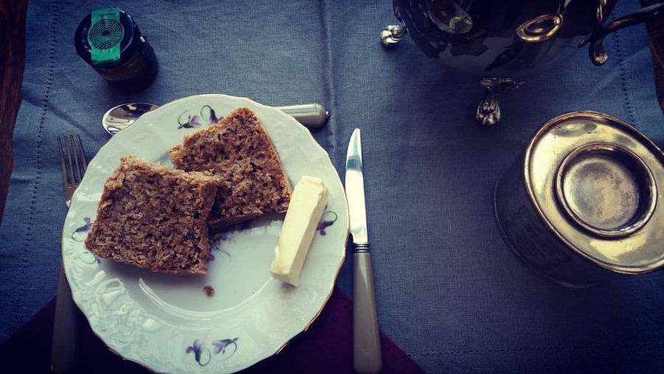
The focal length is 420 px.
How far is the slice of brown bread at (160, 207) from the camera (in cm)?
29.6
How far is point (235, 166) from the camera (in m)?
0.306
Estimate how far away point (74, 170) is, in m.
0.326
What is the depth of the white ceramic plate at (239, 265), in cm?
29.6
